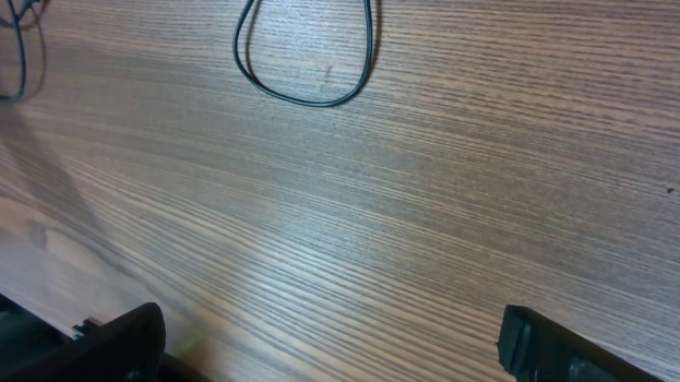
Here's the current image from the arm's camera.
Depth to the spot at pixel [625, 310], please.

20.0 cm.

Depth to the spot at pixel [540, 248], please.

21.0 cm.

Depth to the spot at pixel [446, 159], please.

21.9 cm.

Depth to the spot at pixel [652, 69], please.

16.8 cm.

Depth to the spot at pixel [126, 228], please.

38.0 cm.

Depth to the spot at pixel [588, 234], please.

19.7 cm.

